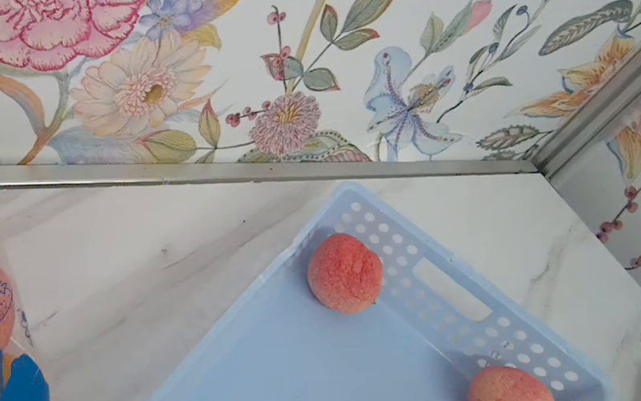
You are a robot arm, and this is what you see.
| the spot at 115,375 depth (from camera) | 38.5 centimeters |
| the spot at 126,102 depth value | 48.8 centimeters |
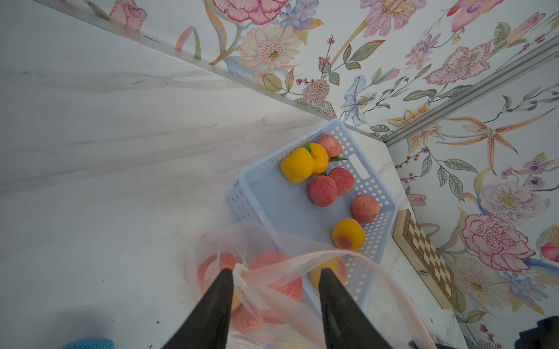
| the spot at 104,115 depth (from camera) | 26.7 centimeters |
| the spot at 508,248 depth value | 55.9 centimeters |
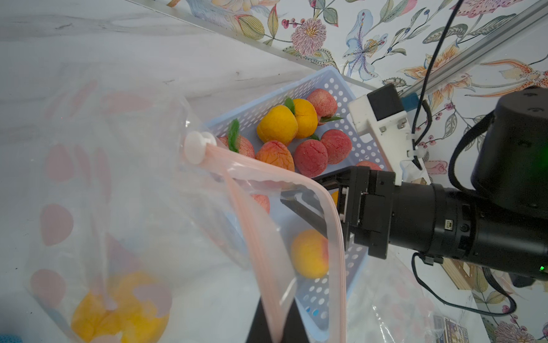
| the spot at 326,56 depth (from camera) | 55.9 centimeters |
| the spot at 126,341 depth value | 18.9 centimeters |
